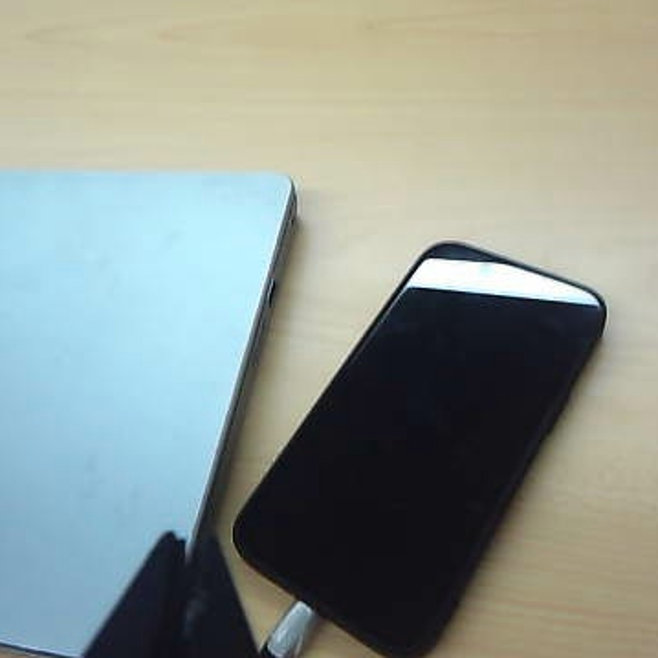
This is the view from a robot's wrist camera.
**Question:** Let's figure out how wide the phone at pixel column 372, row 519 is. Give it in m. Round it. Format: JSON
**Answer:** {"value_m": 0.08}

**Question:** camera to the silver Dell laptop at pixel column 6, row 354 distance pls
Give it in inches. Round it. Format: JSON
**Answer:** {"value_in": 14}

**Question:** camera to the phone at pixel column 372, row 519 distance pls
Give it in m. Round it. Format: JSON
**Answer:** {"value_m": 0.29}

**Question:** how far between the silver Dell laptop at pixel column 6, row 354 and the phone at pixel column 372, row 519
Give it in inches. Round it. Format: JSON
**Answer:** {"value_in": 7}

